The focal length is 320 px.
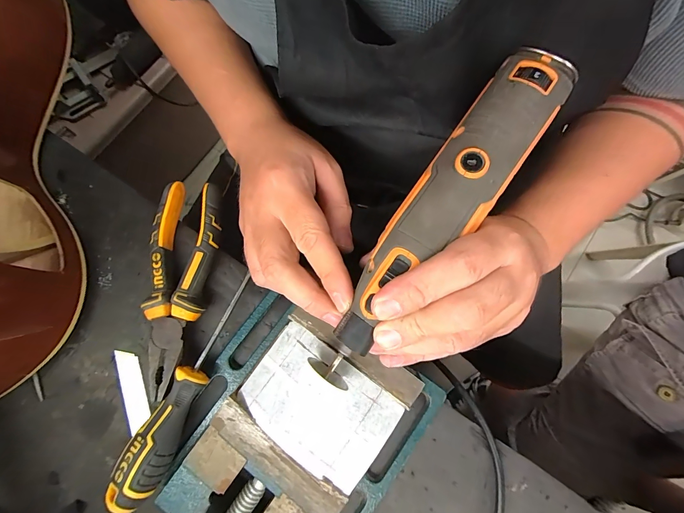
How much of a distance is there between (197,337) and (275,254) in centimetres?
12.6

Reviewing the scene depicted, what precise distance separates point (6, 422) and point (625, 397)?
27.88 inches

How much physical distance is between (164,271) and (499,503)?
1.030ft

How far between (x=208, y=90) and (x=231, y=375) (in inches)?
10.26

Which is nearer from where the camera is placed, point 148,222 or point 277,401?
point 277,401

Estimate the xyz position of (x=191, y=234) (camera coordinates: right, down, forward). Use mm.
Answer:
(-138, -20, 292)

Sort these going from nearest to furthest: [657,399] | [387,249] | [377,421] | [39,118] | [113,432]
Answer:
[387,249], [377,421], [113,432], [39,118], [657,399]

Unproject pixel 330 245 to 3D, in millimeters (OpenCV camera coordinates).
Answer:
(-8, -7, 202)

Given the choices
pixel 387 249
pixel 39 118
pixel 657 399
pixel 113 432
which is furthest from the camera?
pixel 657 399

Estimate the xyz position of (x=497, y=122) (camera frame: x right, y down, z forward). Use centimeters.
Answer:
(8.8, -7.6, 18.1)

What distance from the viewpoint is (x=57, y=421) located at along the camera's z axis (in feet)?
0.847

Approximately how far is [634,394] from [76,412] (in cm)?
66.1

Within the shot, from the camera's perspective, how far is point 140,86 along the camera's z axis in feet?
2.466

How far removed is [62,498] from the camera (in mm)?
248

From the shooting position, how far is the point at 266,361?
0.223m

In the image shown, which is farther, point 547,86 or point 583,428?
point 583,428

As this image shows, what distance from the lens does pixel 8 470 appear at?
0.253 m

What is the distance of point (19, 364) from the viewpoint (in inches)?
9.14

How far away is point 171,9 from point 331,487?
17.52 inches

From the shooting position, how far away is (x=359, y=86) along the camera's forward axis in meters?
0.254

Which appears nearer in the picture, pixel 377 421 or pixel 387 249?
pixel 387 249

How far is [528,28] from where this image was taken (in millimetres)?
194

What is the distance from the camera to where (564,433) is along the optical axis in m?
0.487
